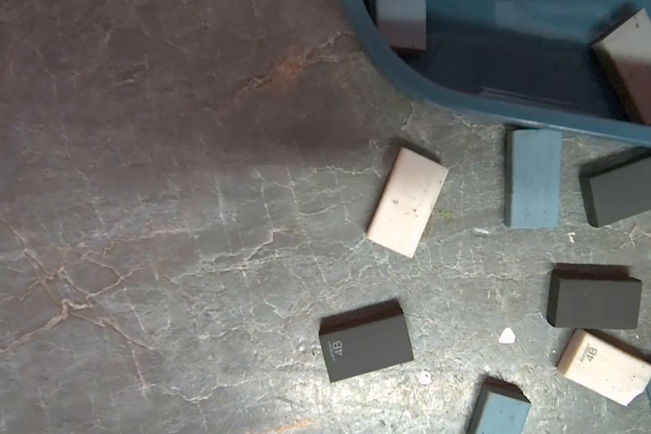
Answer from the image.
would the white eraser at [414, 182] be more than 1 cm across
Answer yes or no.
yes
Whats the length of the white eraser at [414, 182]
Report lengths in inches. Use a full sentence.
The estimated length of the white eraser at [414, 182] is 1.7 in.
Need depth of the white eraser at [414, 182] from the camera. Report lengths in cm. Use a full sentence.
Measured from the camera, the white eraser at [414, 182] is 19.0 cm away.
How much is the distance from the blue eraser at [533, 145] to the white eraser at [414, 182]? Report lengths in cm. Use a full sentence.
The Euclidean distance from the blue eraser at [533, 145] to the white eraser at [414, 182] measures 5.9 cm.
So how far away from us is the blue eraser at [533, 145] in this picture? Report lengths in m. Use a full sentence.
The camera sees the blue eraser at [533, 145] at a depth of 0.191 m.
